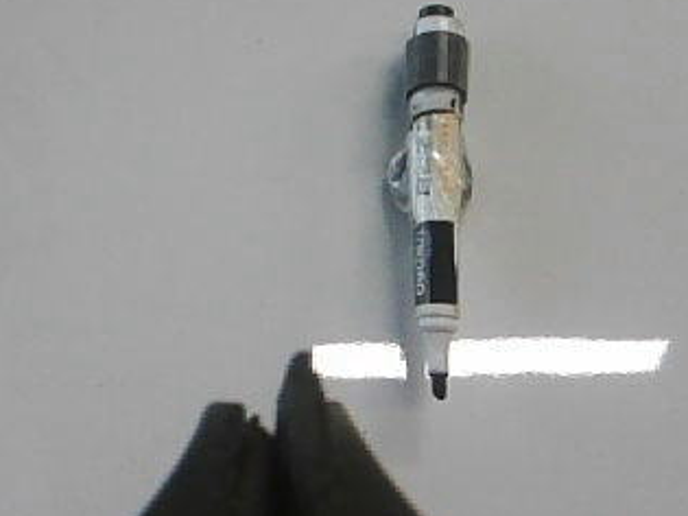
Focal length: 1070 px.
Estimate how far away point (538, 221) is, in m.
0.387
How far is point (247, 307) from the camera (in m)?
0.378
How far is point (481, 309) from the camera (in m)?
0.381
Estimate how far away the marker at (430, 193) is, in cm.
37.5
